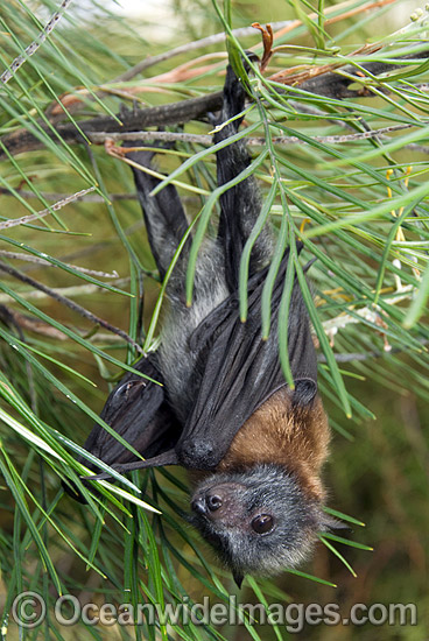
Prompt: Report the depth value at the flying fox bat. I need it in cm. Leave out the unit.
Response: 58.9

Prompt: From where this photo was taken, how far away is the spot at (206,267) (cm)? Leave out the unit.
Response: 68.4

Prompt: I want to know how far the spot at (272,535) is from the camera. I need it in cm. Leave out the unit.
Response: 63.8

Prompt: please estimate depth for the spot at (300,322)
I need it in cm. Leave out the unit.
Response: 59.1

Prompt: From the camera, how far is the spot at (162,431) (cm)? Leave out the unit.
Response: 65.0

